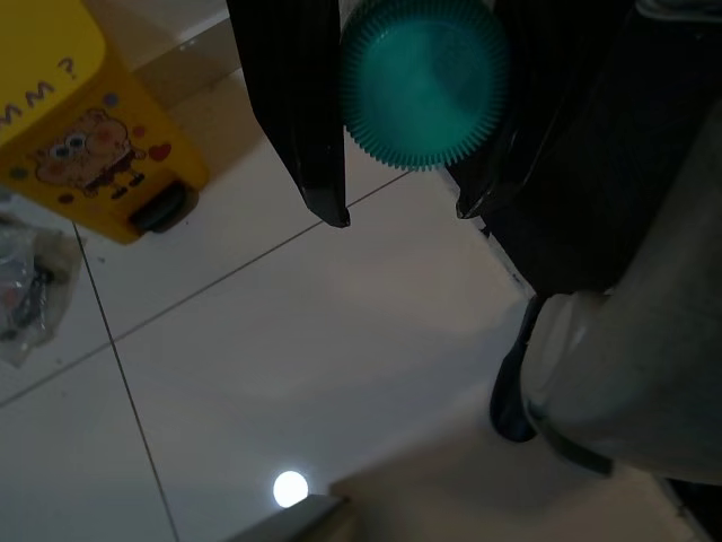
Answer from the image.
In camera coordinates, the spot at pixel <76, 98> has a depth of 43.2 cm.
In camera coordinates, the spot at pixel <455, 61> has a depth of 7.2 cm.
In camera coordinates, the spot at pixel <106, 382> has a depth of 63.0 cm.
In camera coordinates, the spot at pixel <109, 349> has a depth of 63.4 cm.
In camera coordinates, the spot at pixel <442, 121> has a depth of 7.9 cm.
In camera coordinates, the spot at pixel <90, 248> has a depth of 67.1 cm.
